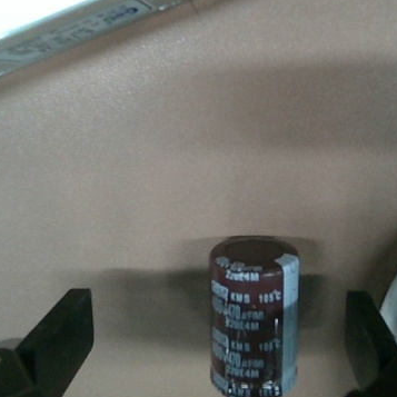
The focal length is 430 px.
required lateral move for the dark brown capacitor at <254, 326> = Right
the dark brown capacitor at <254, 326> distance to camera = 0.130 m
